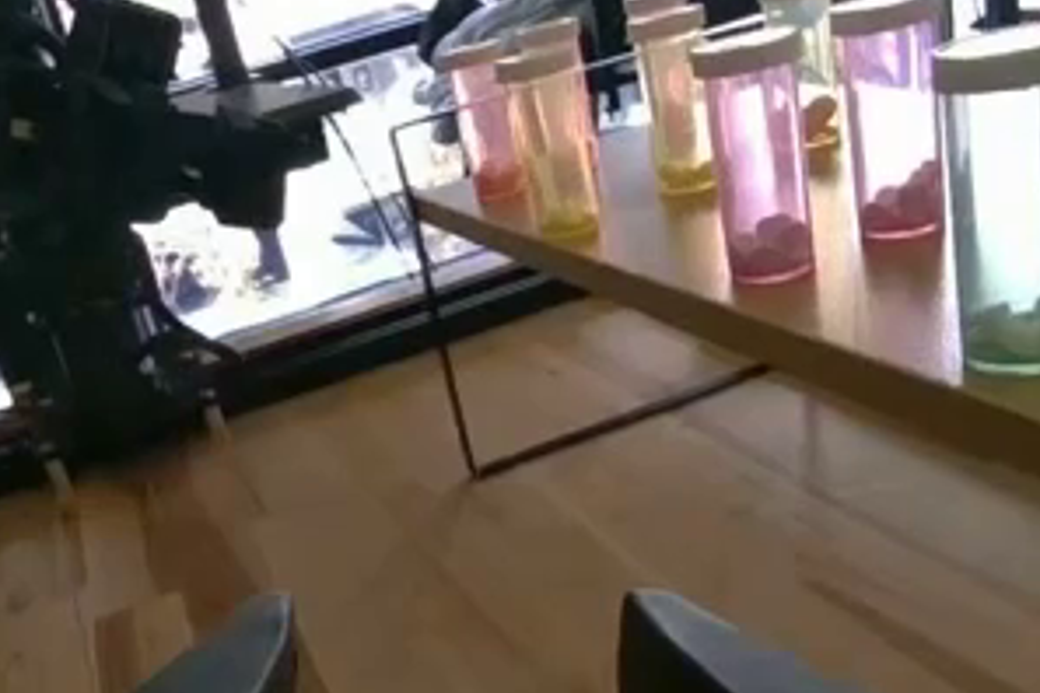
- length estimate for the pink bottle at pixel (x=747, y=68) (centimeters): 6.3
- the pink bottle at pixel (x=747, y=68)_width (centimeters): 2.2
